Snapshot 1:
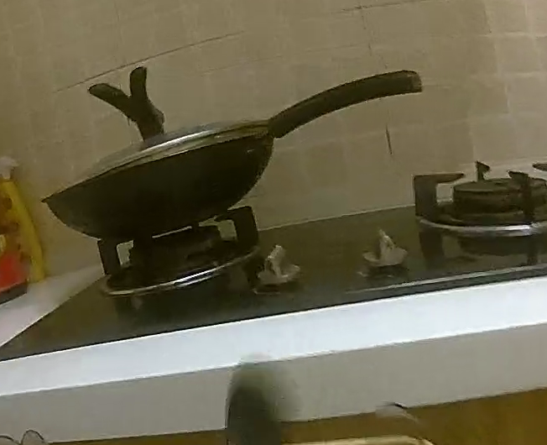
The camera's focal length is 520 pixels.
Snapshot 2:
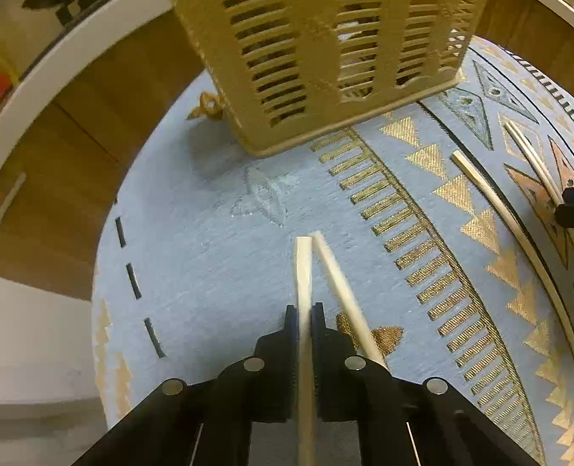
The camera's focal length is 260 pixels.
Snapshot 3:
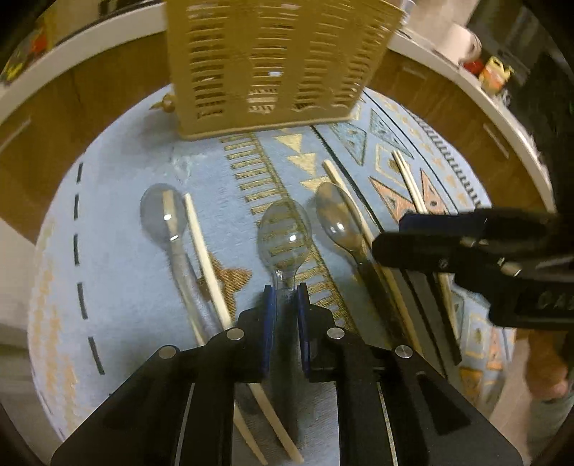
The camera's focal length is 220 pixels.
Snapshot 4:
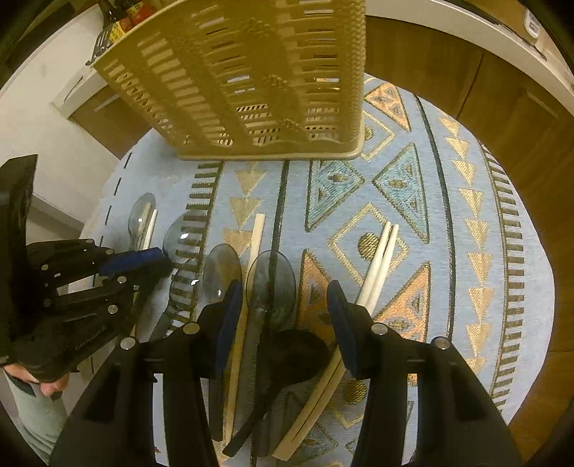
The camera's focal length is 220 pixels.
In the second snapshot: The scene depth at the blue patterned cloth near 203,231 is 14.9 centimetres.
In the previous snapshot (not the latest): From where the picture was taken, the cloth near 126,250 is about 11.8 centimetres away.
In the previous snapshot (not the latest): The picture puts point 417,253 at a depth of 8.7 centimetres.
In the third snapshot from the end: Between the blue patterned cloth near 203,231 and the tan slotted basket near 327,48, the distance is 11.7 centimetres.
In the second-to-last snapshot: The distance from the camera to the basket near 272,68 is 12.1 centimetres.
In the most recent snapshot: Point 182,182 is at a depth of 19.8 centimetres.
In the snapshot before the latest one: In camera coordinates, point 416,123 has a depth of 25.3 centimetres.
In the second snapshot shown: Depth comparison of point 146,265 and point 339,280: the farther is point 146,265.
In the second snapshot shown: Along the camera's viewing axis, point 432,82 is 14.1 centimetres out.
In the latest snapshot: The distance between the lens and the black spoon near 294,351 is 13.4 centimetres.
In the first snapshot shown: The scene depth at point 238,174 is 59.3 centimetres.
